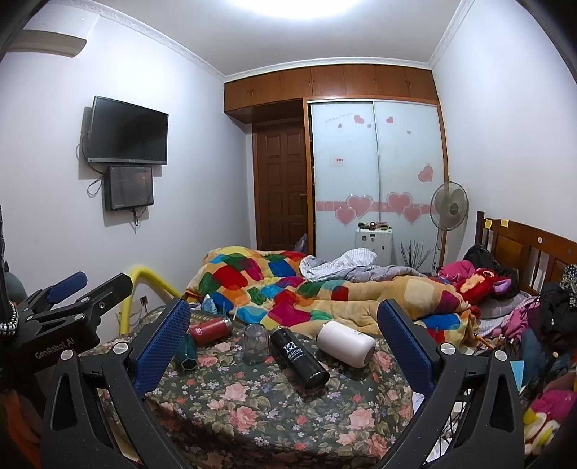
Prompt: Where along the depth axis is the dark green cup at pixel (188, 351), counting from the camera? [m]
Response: 0.48

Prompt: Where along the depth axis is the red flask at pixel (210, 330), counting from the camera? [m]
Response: 0.59

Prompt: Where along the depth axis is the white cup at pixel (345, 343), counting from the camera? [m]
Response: 0.46

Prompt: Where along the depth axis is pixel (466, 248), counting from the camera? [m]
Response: 1.53

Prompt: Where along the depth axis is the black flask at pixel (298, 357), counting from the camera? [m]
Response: 0.45

